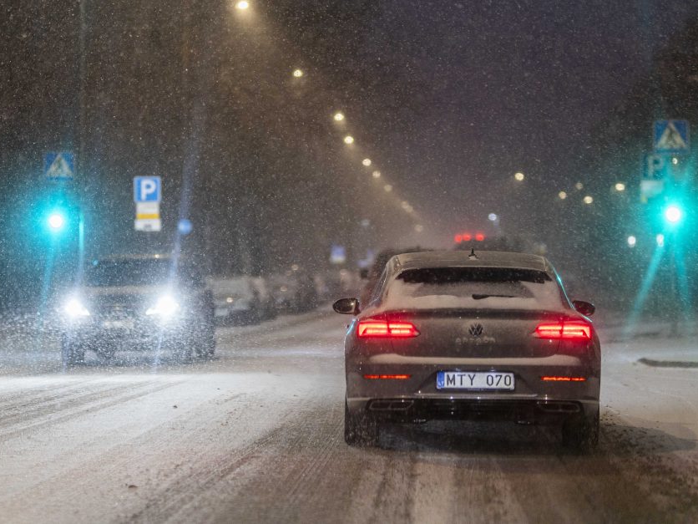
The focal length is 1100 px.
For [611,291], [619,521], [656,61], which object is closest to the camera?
[619,521]

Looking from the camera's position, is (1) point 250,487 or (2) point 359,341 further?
(2) point 359,341

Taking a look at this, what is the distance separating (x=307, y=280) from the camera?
4255 cm

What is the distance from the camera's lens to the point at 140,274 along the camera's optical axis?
1828 cm

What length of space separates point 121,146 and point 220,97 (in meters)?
4.64

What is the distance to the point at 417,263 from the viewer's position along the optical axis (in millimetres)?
8496

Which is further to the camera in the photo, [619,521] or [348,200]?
[348,200]

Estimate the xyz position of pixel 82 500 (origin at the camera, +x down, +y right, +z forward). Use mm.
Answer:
(1357, -1521, 6307)

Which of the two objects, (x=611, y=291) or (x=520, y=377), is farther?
(x=611, y=291)

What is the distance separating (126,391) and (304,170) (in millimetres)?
42055

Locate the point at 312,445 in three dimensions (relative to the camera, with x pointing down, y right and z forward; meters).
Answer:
(1.40, -0.28, 8.42)

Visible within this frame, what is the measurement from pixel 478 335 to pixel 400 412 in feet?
2.54

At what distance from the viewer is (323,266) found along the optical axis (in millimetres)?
58608

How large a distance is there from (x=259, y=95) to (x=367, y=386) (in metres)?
35.3

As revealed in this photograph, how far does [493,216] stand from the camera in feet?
259

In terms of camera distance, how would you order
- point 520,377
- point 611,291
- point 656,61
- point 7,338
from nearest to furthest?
point 520,377, point 7,338, point 656,61, point 611,291

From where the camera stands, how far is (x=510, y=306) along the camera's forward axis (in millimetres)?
7841

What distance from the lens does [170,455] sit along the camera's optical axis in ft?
25.8

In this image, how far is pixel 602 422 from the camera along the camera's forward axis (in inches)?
389

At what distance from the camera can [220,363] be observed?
1716cm

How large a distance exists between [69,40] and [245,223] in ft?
43.6

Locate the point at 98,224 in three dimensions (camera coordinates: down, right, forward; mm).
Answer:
(-1330, -8851, 39145)

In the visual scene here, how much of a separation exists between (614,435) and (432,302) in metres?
2.21
